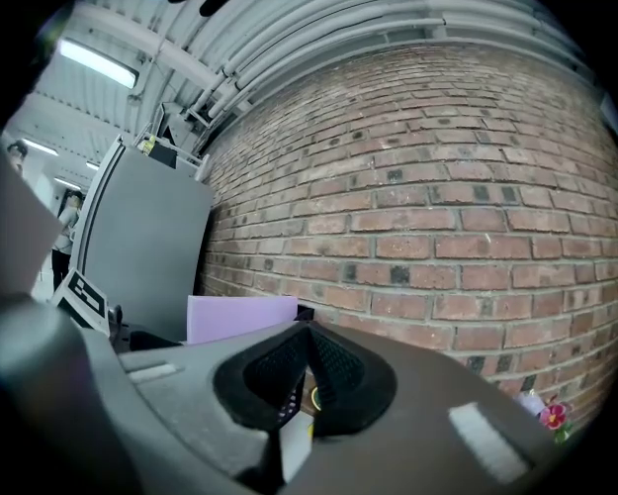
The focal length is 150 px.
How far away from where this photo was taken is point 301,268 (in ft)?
1.292

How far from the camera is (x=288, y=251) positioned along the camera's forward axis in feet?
1.407

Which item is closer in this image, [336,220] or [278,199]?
[336,220]

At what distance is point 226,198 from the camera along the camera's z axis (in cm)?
73.9

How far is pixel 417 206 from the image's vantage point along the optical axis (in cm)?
27.6

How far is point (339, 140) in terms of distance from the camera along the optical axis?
1.392 ft

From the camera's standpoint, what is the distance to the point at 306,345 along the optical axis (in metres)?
0.098

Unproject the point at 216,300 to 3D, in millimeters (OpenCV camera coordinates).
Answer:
(-144, 82, 203)

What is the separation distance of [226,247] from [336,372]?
67.0 centimetres

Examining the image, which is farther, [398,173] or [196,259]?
[196,259]

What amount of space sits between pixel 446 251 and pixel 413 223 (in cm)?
8.8

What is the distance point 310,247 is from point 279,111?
923 millimetres

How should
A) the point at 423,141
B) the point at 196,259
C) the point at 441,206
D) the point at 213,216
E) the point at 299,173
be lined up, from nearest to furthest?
the point at 441,206
the point at 423,141
the point at 299,173
the point at 196,259
the point at 213,216

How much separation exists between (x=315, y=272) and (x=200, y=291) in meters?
0.715

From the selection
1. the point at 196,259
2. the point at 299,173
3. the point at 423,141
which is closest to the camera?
the point at 423,141

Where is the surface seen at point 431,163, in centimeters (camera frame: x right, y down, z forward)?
(29.4, -20.0, 26.9)

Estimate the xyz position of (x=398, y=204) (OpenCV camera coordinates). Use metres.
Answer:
(0.202, -0.097, 0.299)

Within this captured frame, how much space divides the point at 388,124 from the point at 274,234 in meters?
0.502

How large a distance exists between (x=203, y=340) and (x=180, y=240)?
589 mm

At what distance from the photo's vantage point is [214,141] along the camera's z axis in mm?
1504

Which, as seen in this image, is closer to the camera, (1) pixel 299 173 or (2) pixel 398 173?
(2) pixel 398 173

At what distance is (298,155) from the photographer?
20.00 inches

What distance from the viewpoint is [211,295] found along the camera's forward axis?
61.6 centimetres
